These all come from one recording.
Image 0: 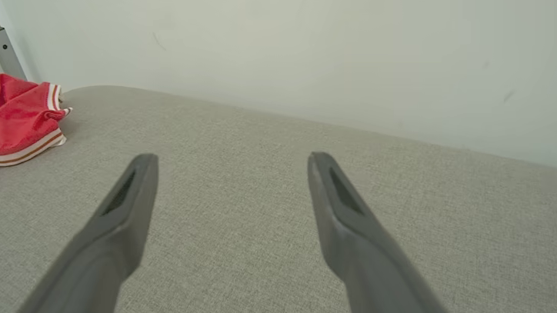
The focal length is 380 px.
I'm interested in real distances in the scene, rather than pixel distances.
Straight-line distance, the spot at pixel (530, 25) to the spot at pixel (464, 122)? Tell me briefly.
Estimated: 137 mm.
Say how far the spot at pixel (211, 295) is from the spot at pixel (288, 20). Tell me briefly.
Roughly 408 mm in a straight line.
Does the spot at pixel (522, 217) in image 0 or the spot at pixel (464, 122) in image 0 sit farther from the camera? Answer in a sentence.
The farther one is the spot at pixel (464, 122) in image 0.
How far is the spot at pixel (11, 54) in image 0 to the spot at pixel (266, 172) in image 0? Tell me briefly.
Around 869 mm, point to point.
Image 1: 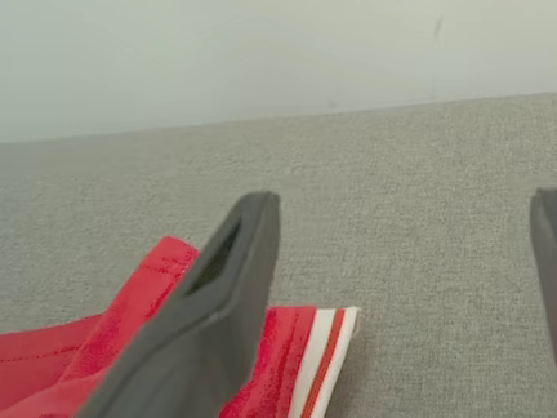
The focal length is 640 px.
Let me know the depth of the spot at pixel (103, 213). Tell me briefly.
About 395 mm.
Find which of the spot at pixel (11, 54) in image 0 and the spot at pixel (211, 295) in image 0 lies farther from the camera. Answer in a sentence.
The spot at pixel (11, 54) in image 0 lies farther out.
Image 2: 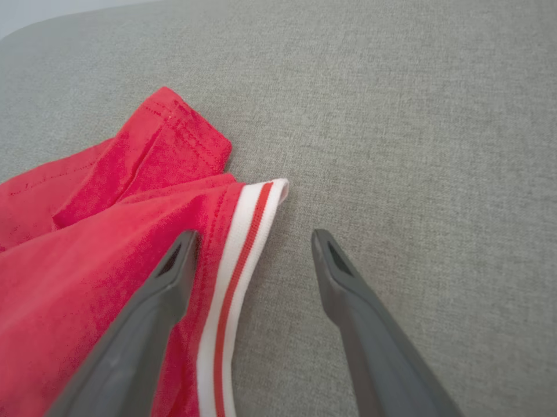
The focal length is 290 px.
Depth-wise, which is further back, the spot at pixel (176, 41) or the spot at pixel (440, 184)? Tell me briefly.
The spot at pixel (176, 41), I'd say.
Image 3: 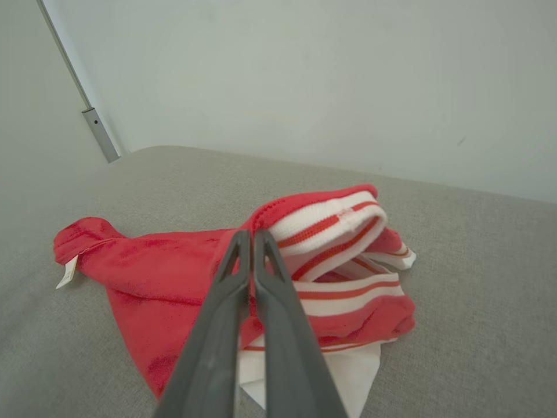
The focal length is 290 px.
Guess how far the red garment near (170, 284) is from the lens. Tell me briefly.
Somewhere near 239 mm.
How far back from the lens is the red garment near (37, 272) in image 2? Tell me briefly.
Looks like 115 mm.
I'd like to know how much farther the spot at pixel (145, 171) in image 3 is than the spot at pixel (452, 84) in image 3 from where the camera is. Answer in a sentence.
That's about 84 mm.
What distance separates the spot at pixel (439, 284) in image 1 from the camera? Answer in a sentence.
I'd estimate 268 mm.
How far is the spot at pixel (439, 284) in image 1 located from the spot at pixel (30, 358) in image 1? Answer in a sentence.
I get 171 mm.
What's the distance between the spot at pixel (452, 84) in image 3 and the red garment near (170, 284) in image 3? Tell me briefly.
Roughly 445 mm.
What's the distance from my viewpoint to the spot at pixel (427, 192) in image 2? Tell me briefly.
131 mm, roughly.
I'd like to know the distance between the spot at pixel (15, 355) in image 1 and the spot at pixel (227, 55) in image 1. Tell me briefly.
~383 mm
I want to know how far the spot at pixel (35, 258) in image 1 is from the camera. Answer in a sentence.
I'd estimate 372 mm.
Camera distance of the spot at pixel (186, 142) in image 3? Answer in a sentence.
That's 791 mm.
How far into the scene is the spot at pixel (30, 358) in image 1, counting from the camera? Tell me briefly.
Roughly 294 mm.
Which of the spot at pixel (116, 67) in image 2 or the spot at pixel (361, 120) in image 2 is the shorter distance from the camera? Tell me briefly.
Looks like the spot at pixel (361, 120) in image 2.
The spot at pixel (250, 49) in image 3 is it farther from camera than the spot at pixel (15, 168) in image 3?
nope
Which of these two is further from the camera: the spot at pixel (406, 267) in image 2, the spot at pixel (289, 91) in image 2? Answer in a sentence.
The farther one is the spot at pixel (289, 91) in image 2.
